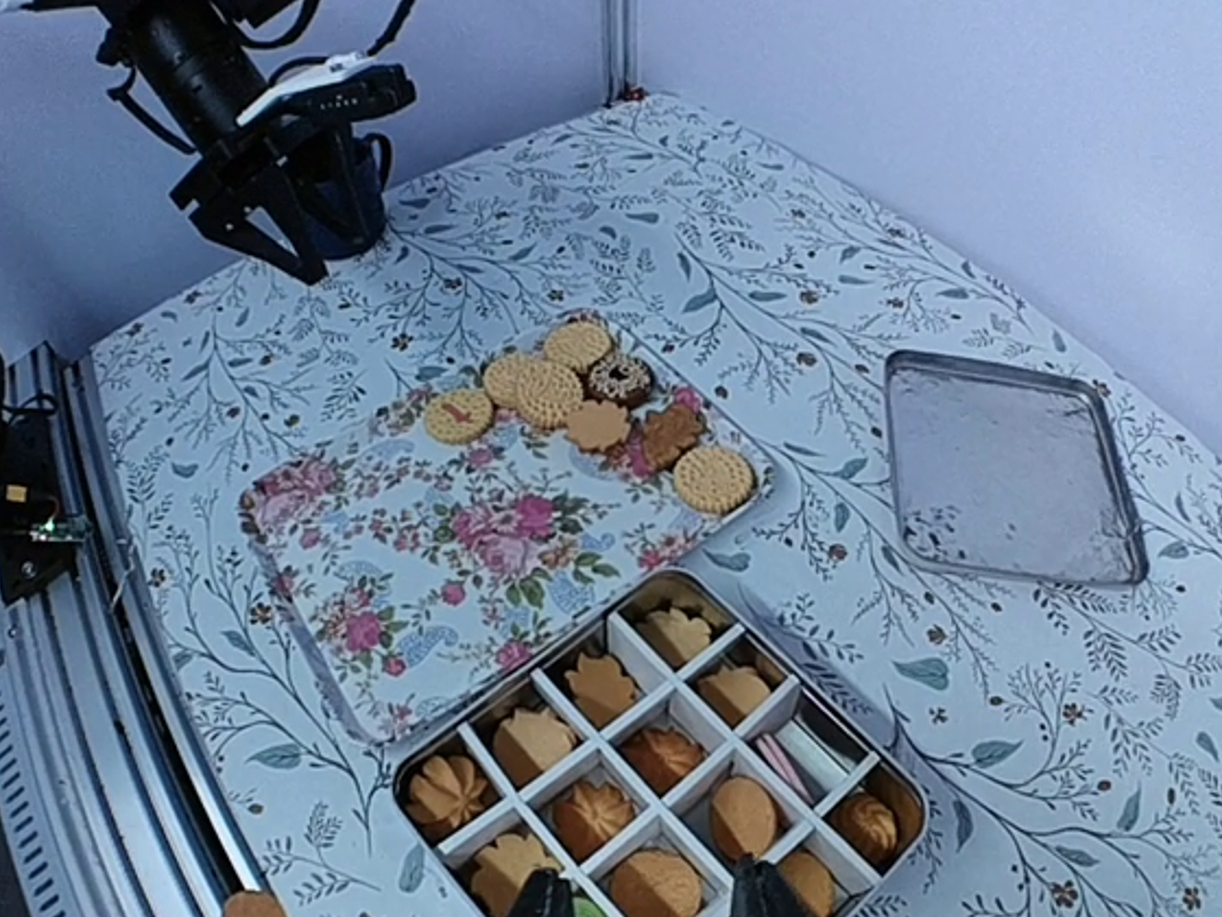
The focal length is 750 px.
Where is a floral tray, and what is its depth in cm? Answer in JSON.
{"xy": [428, 564], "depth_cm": 42.6}
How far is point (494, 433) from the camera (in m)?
0.483
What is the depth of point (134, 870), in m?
0.314
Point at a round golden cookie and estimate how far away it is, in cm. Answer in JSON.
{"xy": [714, 477], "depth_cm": 45.0}
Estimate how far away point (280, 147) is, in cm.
34.4
